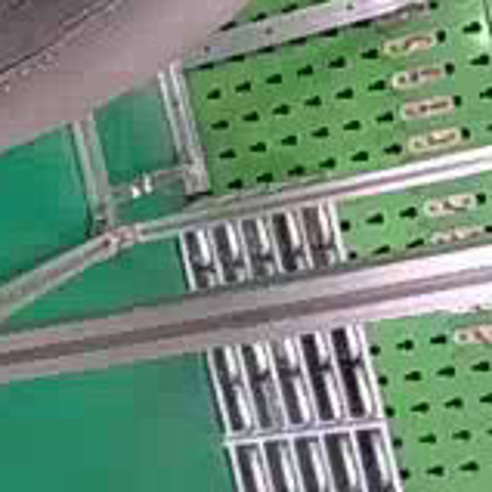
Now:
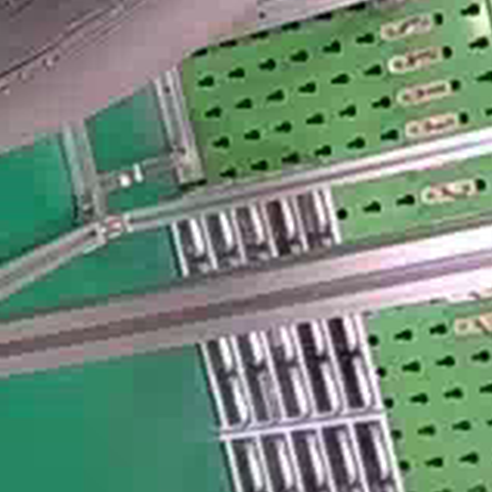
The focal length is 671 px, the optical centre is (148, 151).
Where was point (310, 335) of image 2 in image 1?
[314, 346]
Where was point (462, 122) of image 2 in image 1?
[464, 137]
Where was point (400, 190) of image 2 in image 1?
[403, 203]
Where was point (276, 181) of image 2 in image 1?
[282, 193]
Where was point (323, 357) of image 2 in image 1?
[326, 366]
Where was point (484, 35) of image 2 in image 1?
[485, 53]
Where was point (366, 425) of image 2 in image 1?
[367, 433]
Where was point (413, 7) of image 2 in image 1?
[416, 25]
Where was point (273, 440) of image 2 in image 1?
[276, 447]
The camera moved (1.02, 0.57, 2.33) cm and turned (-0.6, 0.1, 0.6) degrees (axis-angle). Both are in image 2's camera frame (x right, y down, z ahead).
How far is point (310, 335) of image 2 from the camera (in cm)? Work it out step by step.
In image 1: (314, 346)
Lens distortion: small
Corrected for the turn = (314, 346) rotated by (0.6, -0.1, -0.6) degrees = (314, 337)
Shift in x = 314 - 310 = 4 px, too small to triangulate
Depth ~ 88.9 cm
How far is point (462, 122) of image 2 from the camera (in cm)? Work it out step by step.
In image 1: (464, 137)
Lens distortion: small
Corrected for the turn = (464, 137) rotated by (0.6, -0.1, -0.6) degrees = (462, 127)
Shift in y = 127 - 122 = 5 px, too small to triangulate
Depth ~ 97.3 cm
